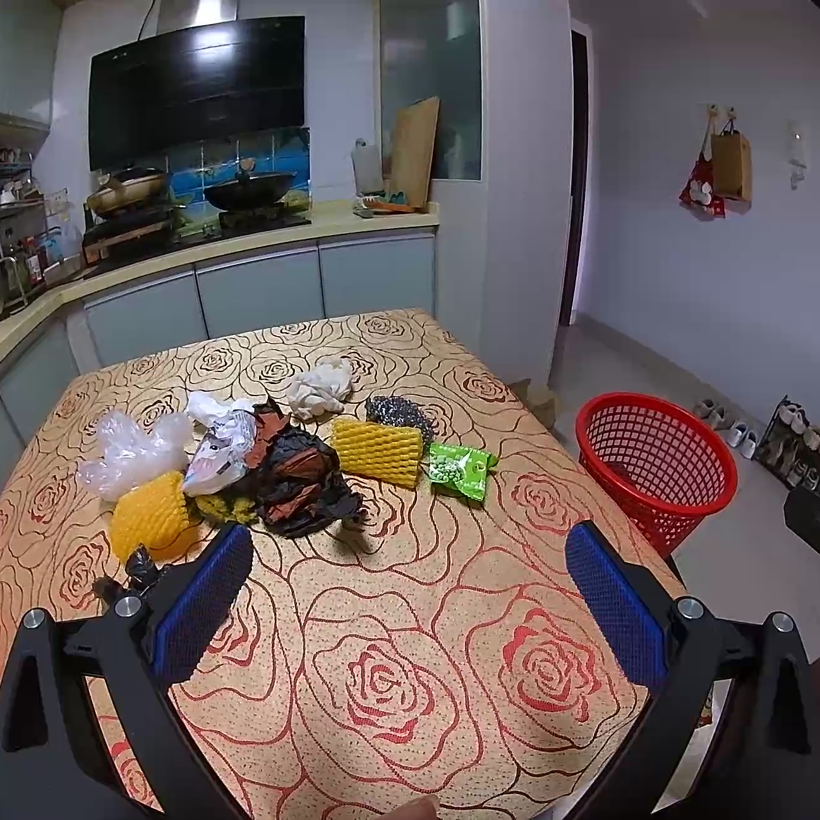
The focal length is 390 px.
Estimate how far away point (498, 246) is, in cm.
96.3
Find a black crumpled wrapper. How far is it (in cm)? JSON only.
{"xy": [300, 482], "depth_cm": 27.0}
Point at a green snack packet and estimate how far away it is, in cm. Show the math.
Location: (461, 469)
Edge pixels: (425, 457), (487, 479)
Apparent size = √((487 - 425)² + (479 - 457)²) = 66 px
Physical size ≈ 5.3 cm
Distance from the camera = focal length · physical size / apparent size = 390 · 5.3 / 66 = 31.3 cm
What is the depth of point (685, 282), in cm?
158.2
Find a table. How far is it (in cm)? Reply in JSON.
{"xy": [382, 663], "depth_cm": 19.6}
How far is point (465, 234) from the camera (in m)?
1.02
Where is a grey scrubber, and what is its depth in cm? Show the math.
Location: (401, 416)
Edge pixels: (366, 399), (435, 432)
Apparent size = √((435 - 366)² + (432 - 399)²) = 76 px
Physical size ≈ 7.0 cm
Distance from the camera = focal length · physical size / apparent size = 390 · 7.0 / 76 = 35.9 cm
